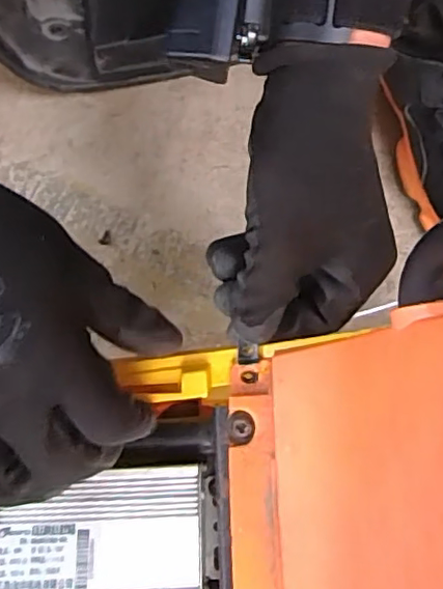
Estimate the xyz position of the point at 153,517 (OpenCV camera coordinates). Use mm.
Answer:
(-33, 108, 304)

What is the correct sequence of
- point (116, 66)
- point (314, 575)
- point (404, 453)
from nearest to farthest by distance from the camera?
point (404, 453)
point (314, 575)
point (116, 66)

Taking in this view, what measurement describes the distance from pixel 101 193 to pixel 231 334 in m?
0.268

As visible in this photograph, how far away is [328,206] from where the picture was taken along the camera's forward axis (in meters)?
0.252

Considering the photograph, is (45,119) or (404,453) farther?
(45,119)

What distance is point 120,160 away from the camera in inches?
20.57

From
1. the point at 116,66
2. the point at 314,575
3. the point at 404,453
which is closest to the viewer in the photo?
the point at 404,453

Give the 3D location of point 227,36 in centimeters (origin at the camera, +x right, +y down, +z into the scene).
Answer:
(0.3, -11.2, 25.3)

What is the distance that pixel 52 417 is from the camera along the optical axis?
25.3 cm

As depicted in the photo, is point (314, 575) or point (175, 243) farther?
point (175, 243)

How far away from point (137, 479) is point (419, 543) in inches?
6.44

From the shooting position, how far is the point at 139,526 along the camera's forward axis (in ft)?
0.995

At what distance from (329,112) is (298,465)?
151 millimetres

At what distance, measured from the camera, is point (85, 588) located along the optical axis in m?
0.297

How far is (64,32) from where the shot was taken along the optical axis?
1.512 feet

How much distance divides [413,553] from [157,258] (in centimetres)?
36.3

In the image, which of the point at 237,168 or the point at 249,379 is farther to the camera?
the point at 237,168

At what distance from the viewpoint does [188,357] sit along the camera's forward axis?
0.310m

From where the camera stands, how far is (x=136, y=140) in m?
0.522

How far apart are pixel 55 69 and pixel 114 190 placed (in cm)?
11.0

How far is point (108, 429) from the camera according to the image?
263 mm

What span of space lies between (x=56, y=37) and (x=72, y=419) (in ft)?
1.089

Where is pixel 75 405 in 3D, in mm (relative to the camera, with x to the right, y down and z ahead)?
(-59, 45, 253)
